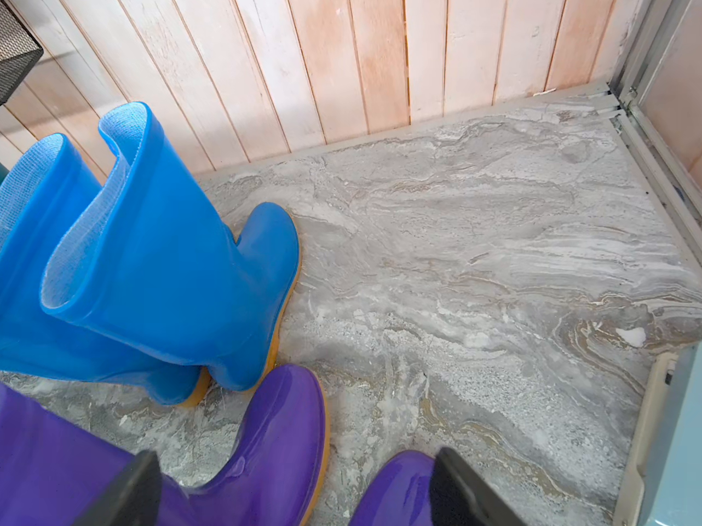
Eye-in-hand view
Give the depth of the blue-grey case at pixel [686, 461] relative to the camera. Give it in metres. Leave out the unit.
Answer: 0.247
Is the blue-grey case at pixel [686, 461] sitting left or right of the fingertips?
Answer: right
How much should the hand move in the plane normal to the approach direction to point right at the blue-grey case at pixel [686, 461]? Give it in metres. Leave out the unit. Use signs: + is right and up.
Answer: (0.261, -0.135)
